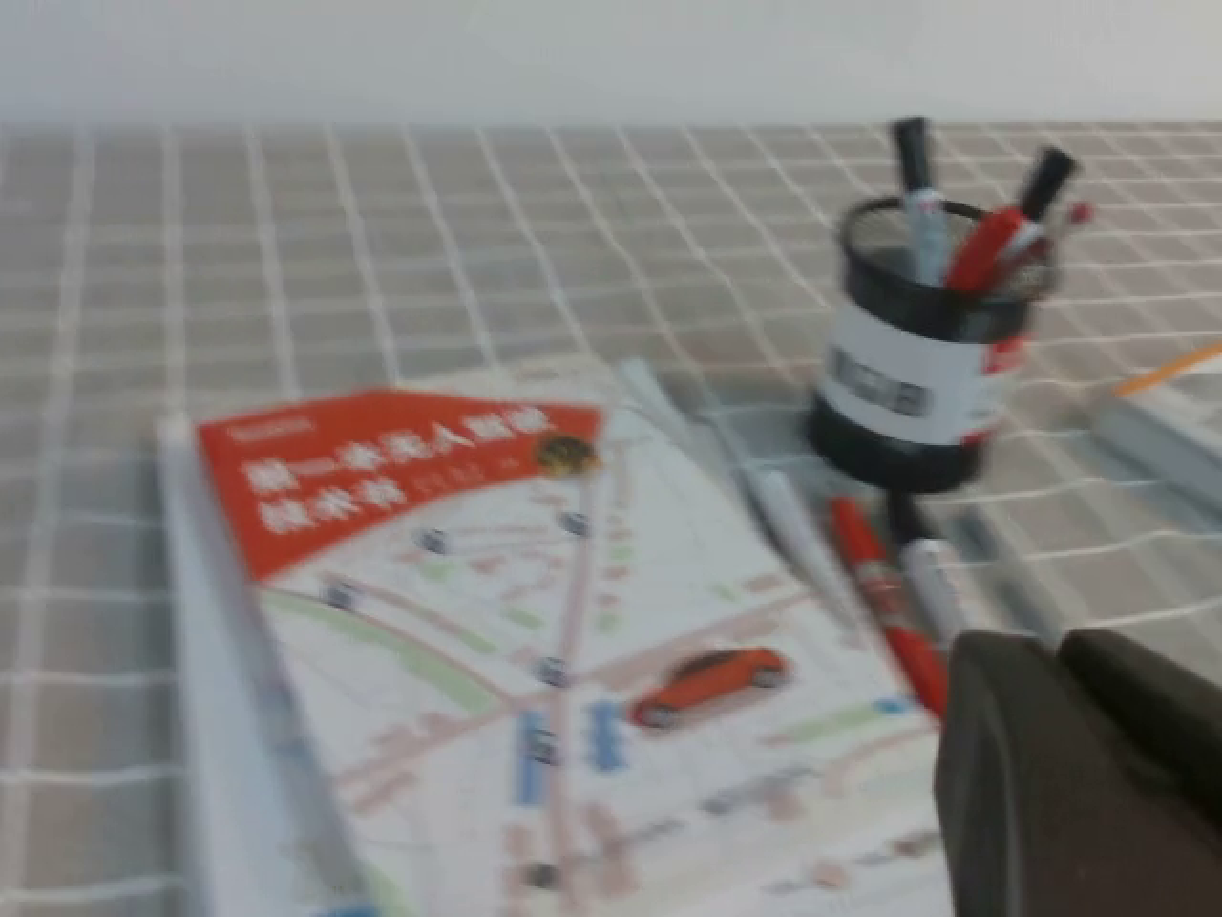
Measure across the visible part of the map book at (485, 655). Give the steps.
Physical size ≈ 21.7 cm
Endpoints: (245, 672), (867, 629)
Size in the image = √((867 − 245)² + (672 − 629)²) = 623 px
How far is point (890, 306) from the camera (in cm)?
45.6
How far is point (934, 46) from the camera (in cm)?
82.9
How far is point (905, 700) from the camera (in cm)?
36.2
